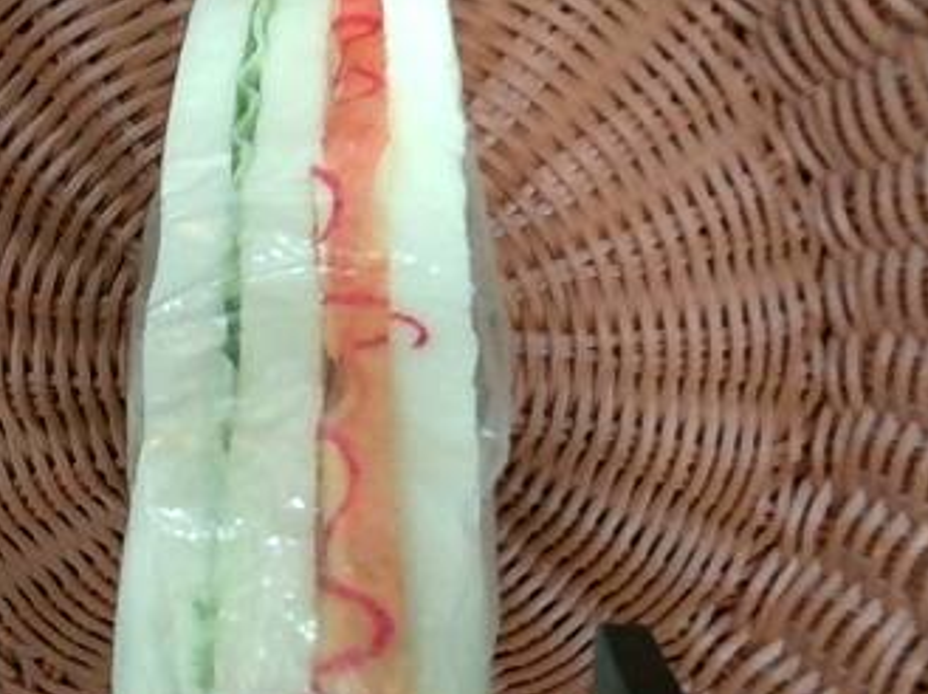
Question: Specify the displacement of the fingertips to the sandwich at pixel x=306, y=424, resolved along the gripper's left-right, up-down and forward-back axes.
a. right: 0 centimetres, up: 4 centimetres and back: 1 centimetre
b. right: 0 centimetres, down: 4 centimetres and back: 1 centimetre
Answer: a.

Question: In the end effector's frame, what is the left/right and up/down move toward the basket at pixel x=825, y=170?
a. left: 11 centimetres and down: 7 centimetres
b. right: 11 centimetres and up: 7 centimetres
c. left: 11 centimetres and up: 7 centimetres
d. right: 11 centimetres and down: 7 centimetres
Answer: b.

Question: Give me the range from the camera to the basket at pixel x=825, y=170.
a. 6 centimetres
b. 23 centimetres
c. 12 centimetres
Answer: b.

